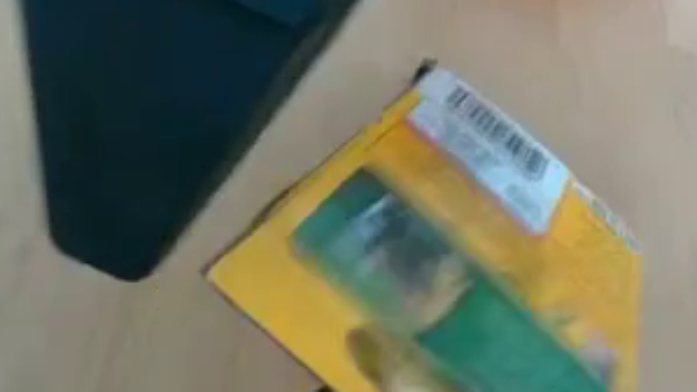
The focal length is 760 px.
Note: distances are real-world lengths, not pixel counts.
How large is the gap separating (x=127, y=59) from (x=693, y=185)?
19.2cm

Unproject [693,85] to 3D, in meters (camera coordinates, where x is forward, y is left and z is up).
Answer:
(0.247, -0.118, 0.039)

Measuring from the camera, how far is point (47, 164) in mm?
87

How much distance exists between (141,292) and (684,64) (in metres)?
0.195

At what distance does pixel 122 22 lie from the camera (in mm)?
79

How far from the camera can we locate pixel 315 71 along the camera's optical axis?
7.42 inches

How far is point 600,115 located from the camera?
0.726 feet

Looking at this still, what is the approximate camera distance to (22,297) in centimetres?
14.1

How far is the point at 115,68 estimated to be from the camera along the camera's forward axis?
0.266 feet

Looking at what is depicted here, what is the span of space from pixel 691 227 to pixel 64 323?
168 millimetres

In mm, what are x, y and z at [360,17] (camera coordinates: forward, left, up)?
(203, -4, 45)

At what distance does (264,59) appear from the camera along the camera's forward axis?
0.078 meters

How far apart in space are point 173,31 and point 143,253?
2.6 cm

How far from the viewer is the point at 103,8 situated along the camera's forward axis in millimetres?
79

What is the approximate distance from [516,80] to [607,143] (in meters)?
0.033

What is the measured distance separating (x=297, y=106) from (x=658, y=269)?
107 millimetres

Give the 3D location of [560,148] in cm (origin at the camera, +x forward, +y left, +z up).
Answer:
(20.8, -6.0, 1.4)

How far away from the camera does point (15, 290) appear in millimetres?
141
